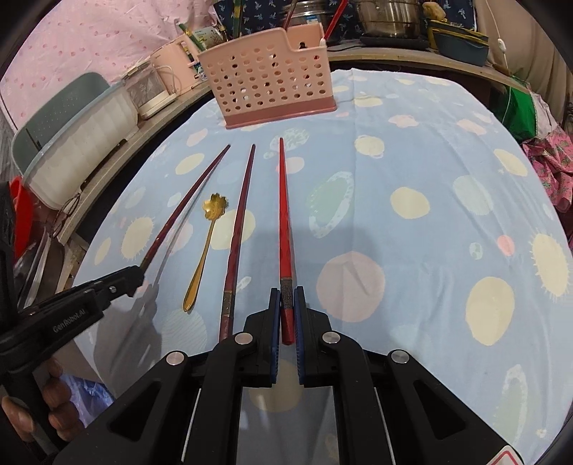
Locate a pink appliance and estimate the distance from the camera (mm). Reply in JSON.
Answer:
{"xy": [179, 64], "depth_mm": 564}

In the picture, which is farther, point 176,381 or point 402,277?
point 402,277

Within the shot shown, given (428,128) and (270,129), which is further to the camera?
(270,129)

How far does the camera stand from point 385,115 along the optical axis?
0.806ft

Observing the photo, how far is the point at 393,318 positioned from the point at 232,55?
1.154ft

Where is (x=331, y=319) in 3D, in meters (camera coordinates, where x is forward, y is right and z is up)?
(0.129, 0.027, -0.049)

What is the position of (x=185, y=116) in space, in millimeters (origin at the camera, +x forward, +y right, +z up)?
(511, -291, 353)

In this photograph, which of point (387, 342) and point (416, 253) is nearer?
point (387, 342)

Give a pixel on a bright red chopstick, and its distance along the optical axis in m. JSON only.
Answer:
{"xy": [284, 214], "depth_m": 0.176}

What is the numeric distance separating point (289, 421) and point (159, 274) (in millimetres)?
172

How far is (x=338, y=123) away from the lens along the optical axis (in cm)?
25.4

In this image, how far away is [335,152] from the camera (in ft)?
0.71

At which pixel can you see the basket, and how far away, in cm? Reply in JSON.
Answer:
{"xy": [269, 82], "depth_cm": 25.9}

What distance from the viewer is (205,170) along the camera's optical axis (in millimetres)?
266

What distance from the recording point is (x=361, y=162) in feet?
0.66

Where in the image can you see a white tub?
(78, 136)

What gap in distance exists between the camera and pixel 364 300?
13.0cm

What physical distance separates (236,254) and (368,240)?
103mm

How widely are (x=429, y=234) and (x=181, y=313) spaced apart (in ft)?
0.66

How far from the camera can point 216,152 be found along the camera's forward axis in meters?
0.29

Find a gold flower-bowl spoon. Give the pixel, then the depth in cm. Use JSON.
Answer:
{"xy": [206, 243], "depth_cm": 19.4}

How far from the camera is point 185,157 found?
0.32 m
